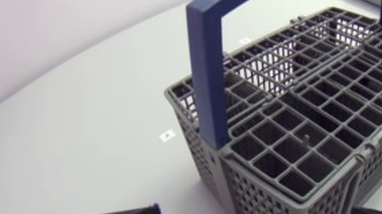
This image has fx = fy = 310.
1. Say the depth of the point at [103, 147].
About 398 mm from the camera.
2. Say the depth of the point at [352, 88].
About 209 mm from the camera.
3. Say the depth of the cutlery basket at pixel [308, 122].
About 185 mm from the camera.
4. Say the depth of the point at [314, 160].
About 166 mm from the camera.
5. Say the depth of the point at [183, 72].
About 484 mm from the camera.
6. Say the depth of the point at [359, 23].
About 273 mm from the camera.
